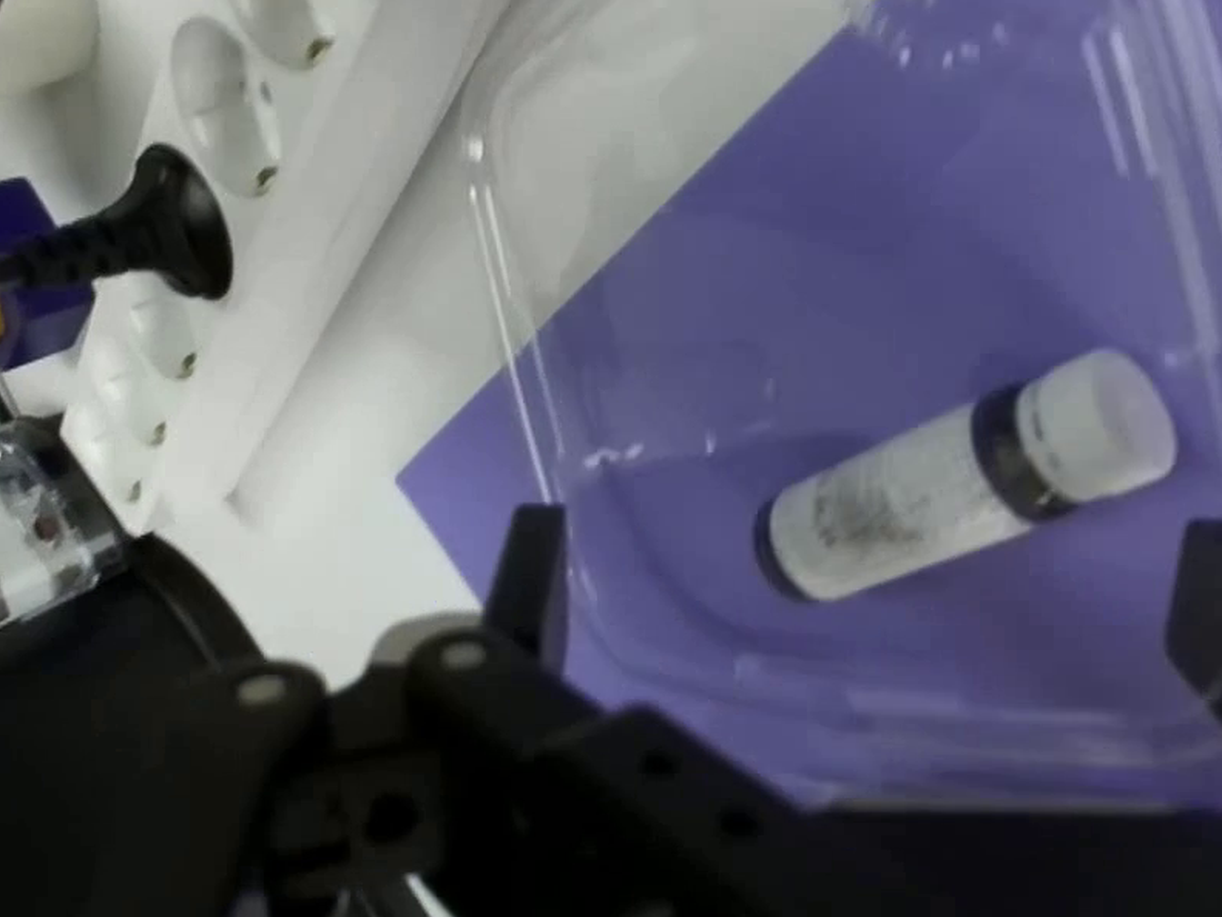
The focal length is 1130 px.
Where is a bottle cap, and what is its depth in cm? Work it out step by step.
Location: (1094, 425)
Edge pixels: (1031, 461), (1160, 397)
Size in the image = √((1160 − 1031)² + (461 − 397)²) = 144 px
True size ≈ 2.3 cm
Distance from the camera = focal length × true size ÷ size in the image = 1130 × 2.3 ÷ 144 = 18.0 cm
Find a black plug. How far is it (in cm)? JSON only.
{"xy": [155, 232], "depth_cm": 27.1}
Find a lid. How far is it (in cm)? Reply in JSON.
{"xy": [847, 150], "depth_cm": 20.5}
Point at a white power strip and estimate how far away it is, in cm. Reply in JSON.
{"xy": [326, 47], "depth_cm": 22.9}
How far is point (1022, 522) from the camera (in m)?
0.18
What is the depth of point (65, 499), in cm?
47.4
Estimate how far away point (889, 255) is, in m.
0.21
